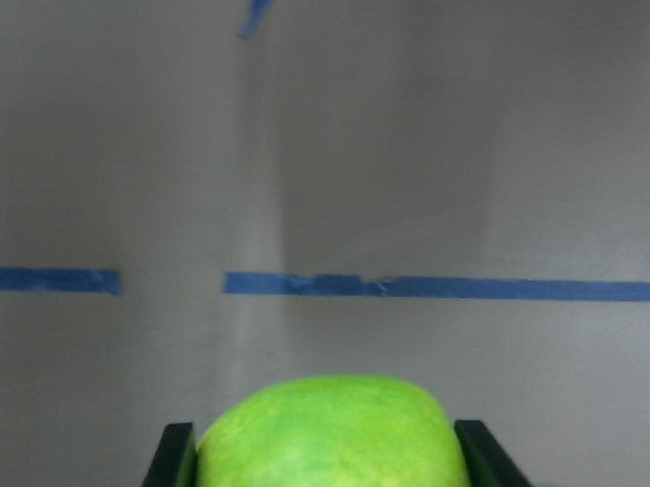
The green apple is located 2 centimetres from the end effector's fingertips.
